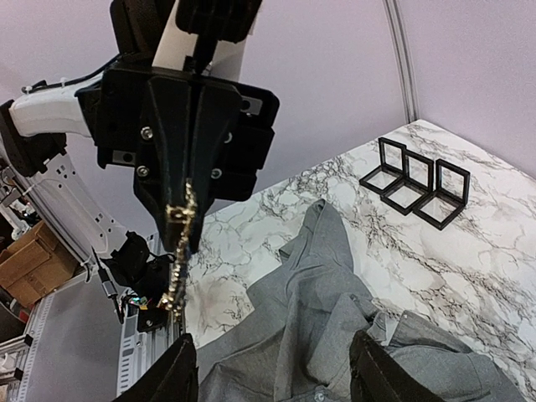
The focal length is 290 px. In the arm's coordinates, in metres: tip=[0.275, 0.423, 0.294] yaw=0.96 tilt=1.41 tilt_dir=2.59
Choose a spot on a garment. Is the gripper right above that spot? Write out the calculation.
Garment: at (286, 353)
Going straight down, the gripper lands: below the image
Offset right in the image: about -0.055 m
Offset up in the image: about 0.093 m
Image right, in the arm's axes = (cos(yaw), sin(yaw)) = (cos(0.96), sin(0.96)) = (0.574, 0.819)
Image up, in the arm's axes = (-sin(yaw), cos(yaw)) = (-0.819, 0.574)
Move = offset right * image right + offset up * image up = -0.055 * (0.574, 0.819) + 0.093 * (-0.819, 0.574) = (-0.108, 0.008) m
New position = tip + move = (0.275, 0.423) + (-0.108, 0.008) = (0.167, 0.431) m
Length of the move = sqrt((-0.108)^2 + 0.008^2) = 0.108 m
Lined up (within 0.02 m)? 0.108 >= 0.02, so no
